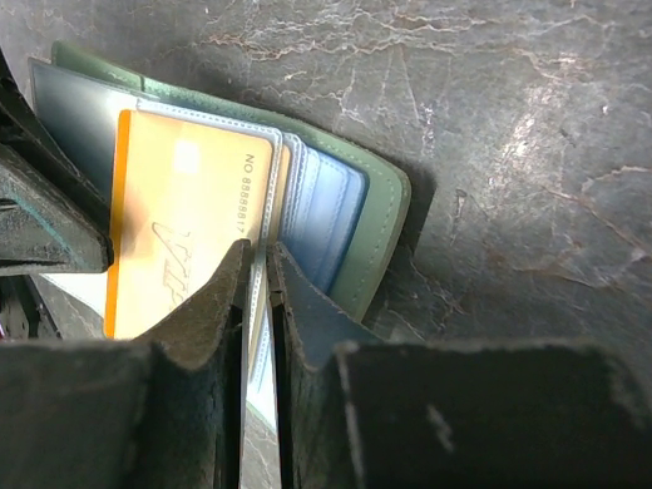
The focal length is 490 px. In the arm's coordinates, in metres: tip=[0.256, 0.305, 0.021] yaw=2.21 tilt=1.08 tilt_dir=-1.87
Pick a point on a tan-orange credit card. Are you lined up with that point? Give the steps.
Tan-orange credit card: at (189, 181)
Where the gripper would land if lowered straight down: (289, 246)
Error right in the image ~ -0.023 m
Error up in the image ~ 0.021 m
Image right, in the arm's axes = (cos(yaw), sin(yaw)) = (cos(2.21), sin(2.21)) = (-0.597, 0.803)
Image up, in the arm's axes = (-sin(yaw), cos(yaw)) = (-0.803, -0.597)
Move = error right * image right + error up * image up = -0.023 * (-0.597, 0.803) + 0.021 * (-0.803, -0.597) = (-0.003, -0.031) m
Target = tip + move = (0.256, 0.305) + (-0.003, -0.031) = (0.253, 0.274) m
Length of the move = sqrt((-0.003)**2 + (-0.031)**2) = 0.031 m
Lined up (within 0.02 m)? 0.031 >= 0.02, so no
